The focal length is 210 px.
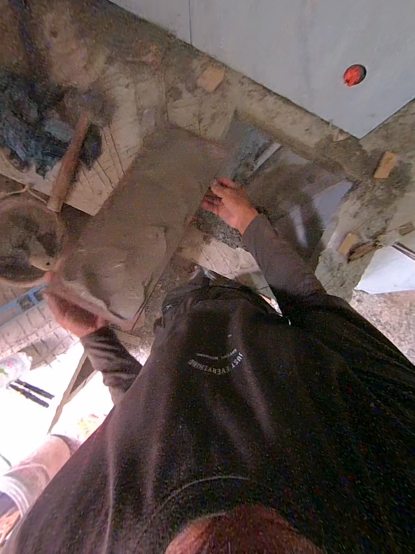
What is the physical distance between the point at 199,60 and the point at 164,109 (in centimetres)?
15.1

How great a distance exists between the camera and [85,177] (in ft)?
1.775

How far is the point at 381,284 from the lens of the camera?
1.392 metres

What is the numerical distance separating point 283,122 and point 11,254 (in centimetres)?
89.5

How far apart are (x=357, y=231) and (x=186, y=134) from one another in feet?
1.767

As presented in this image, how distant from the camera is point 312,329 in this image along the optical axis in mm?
348

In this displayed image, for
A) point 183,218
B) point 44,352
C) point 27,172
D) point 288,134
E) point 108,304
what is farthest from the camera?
point 44,352

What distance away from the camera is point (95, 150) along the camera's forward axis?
0.539 meters

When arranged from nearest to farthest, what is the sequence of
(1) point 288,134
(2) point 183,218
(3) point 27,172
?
(2) point 183,218 < (3) point 27,172 < (1) point 288,134

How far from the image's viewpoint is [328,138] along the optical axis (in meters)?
0.569

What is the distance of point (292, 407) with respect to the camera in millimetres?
308

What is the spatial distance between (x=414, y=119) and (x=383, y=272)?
1106 mm

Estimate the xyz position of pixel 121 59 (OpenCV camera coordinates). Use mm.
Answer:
(-221, -559, 528)

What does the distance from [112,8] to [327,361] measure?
939mm

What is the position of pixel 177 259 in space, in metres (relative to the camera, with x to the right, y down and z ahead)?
(-0.079, -0.047, 0.550)

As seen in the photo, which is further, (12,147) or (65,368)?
(65,368)

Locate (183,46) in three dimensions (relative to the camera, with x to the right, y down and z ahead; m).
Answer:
(-0.060, -0.586, 0.522)

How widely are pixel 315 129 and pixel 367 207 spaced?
0.260m

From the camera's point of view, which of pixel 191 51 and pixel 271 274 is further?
pixel 191 51

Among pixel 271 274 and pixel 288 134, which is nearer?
pixel 271 274

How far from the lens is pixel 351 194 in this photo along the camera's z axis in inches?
23.22

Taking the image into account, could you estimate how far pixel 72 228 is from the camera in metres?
0.559

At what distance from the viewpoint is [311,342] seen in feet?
1.108
